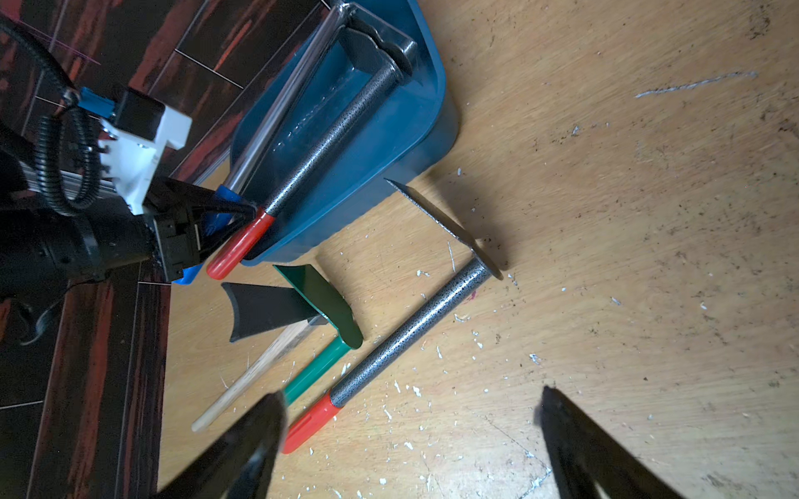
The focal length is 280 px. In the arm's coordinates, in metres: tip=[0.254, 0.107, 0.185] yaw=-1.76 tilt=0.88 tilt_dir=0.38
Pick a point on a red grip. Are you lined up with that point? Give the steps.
Red grip: pixel (226, 262)
Going straight down, the gripper lands at: (519, 356)
Gap right in the image ≈ -0.332 m
Gap up in the image ≈ 0.092 m
Image right, in the arm's axes = (cos(yaw), sin(yaw)) = (cos(-1.76), sin(-1.76)) = (-0.188, -0.982)
Image up, in the arm's axes = (-sin(yaw), cos(yaw)) = (0.982, -0.188)
Move = gap right · image right + gap up · image up = -0.332 · (-0.188, -0.982) + 0.092 · (0.982, -0.188) = (0.153, 0.309) m
Goal = tip + move = (0.254, 0.107) + (0.153, 0.309) = (0.407, 0.416) m
Length of the move = √(0.153² + 0.309²) = 0.345 m
Lined up (within 0.02 m)? 0.345 ≥ 0.02, so no
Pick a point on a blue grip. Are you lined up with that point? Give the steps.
Blue grip: pixel (217, 221)
Going straight down, the gripper lands at: (519, 356)
Gap right in the image ≈ -0.274 m
Gap up in the image ≈ 0.123 m
Image right, in the arm's axes = (cos(yaw), sin(yaw)) = (cos(-1.76), sin(-1.76)) = (-0.188, -0.982)
Image up, in the arm's axes = (-sin(yaw), cos(yaw)) = (0.982, -0.188)
Move = gap right · image right + gap up · image up = -0.274 · (-0.188, -0.982) + 0.123 · (0.982, -0.188) = (0.172, 0.246) m
Goal = tip + move = (0.254, 0.107) + (0.172, 0.246) = (0.426, 0.353) m
Length of the move = √(0.172² + 0.246²) = 0.300 m
Lined up (within 0.02 m)? 0.300 ≥ 0.02, so no
